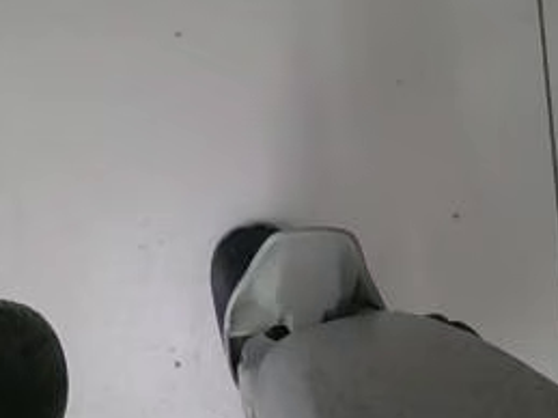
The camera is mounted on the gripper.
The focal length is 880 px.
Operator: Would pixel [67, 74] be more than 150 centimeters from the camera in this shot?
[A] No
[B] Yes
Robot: [A] No
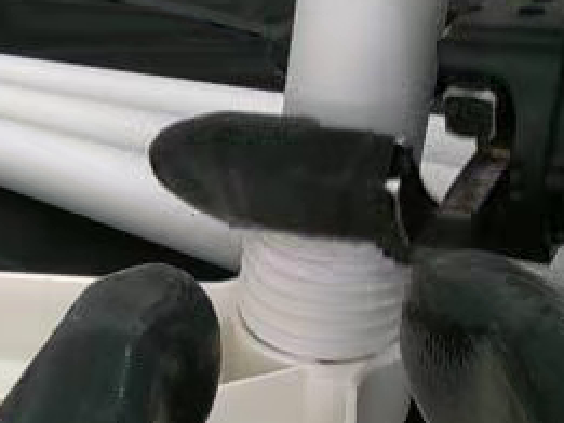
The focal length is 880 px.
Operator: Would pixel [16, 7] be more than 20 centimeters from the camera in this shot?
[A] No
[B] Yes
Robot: [B] Yes
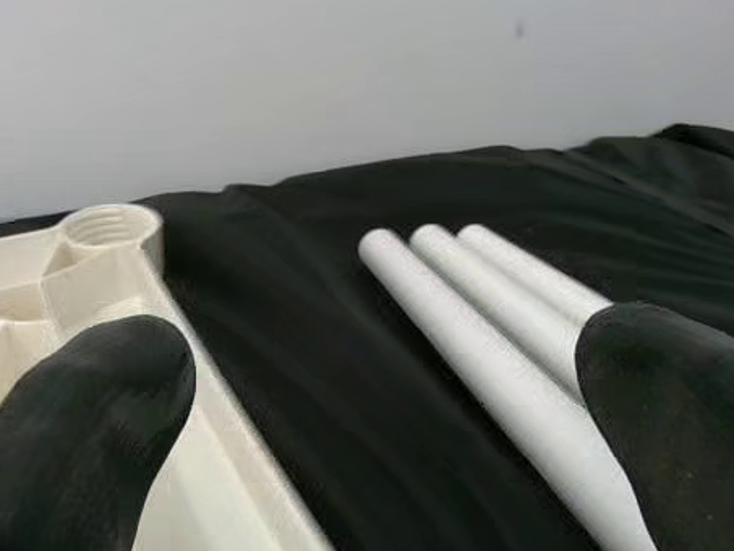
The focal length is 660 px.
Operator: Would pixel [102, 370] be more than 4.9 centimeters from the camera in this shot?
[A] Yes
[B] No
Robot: [A] Yes
